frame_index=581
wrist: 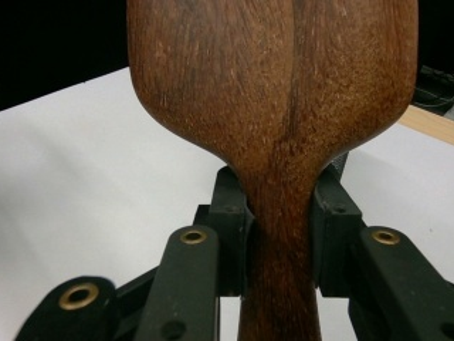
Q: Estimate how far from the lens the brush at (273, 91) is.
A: 3.1 in
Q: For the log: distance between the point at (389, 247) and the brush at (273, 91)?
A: 1.8 in
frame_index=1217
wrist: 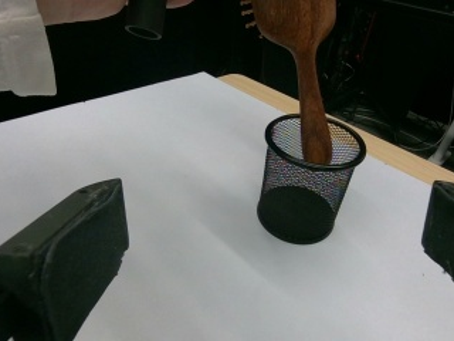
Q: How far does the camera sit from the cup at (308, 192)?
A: 10.1 in
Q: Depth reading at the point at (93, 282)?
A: 2.8 in
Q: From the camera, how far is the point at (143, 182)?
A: 14.2 in
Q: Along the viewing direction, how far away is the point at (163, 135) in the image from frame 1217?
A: 17.3 in
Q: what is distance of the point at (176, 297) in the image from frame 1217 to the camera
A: 9.9 in
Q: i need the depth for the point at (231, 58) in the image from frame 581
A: 3.1 in
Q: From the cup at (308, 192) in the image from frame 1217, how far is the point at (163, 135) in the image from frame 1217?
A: 9.8 in
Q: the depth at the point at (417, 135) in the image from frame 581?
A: 14.8 in
